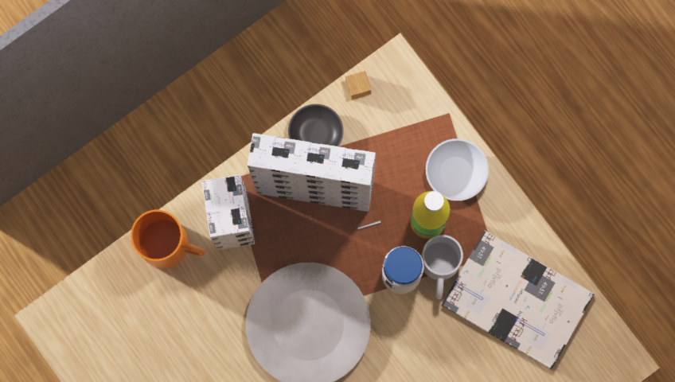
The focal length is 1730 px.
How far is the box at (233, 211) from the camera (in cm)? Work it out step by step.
Actual size ≈ 6.7 cm
Edge pixels: (207, 215), (248, 209)
Apparent size = √((248 - 207)² + (215 - 209)²) = 41 px
Distance = focal length × actual size / apparent size = 1730 × 6.7 / 41 = 282.7 cm
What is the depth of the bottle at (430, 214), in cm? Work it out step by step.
Actual size ≈ 5.9 cm
Edge pixels: (412, 209), (447, 220)
Apparent size = √((447 - 412)² + (220 - 209)²) = 37 px
Distance = focal length × actual size / apparent size = 1730 × 5.9 / 37 = 275.9 cm
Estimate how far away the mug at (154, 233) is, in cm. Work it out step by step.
Actual size ≈ 10.0 cm
Edge pixels: (140, 216), (178, 261)
Apparent size = √((178 - 140)² + (261 - 216)²) = 59 px
Distance = focal length × actual size / apparent size = 1730 × 10.0 / 59 = 293.2 cm
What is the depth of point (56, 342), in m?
2.916
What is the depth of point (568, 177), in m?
3.658
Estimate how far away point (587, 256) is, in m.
3.631
